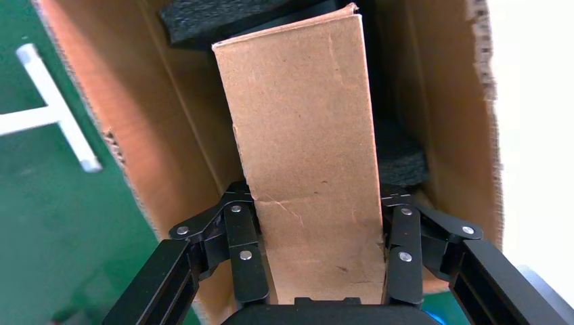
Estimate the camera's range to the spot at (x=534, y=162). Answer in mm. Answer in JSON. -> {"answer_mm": 369}
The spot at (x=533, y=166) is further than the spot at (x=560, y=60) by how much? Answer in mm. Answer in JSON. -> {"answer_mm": 58}
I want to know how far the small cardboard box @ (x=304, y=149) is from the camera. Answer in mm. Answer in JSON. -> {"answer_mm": 114}
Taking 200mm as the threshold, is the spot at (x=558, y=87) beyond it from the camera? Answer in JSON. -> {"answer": true}
